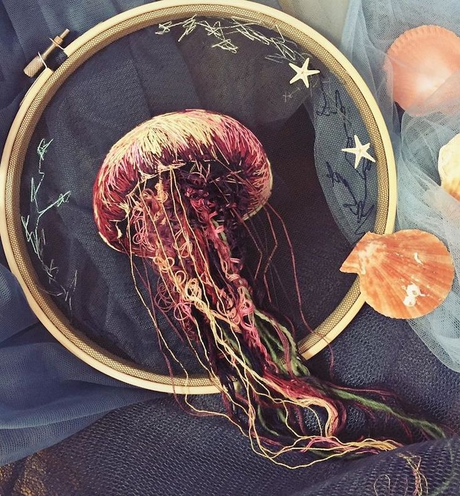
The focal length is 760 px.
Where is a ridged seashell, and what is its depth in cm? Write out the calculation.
Location: (402, 272)
Edges: (345, 260), (452, 283)
Size in pixels = √((452 - 345)² + (283 - 260)²) = 109 px
True size ≈ 5.3 cm
Depth = focal length · true size / size in pixels = 760 · 5.3 / 109 = 37.0 cm
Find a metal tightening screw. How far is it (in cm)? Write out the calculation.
Location: (44, 55)
Edges: (26, 74), (68, 29)
Size in pixels = √((68 - 26)² + (74 - 29)²) = 62 px
True size ≈ 3.1 cm
Depth = focal length · true size / size in pixels = 760 · 3.1 / 62 = 38.0 cm
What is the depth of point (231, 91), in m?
0.381
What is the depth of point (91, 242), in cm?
38.4
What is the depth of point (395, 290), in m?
0.376
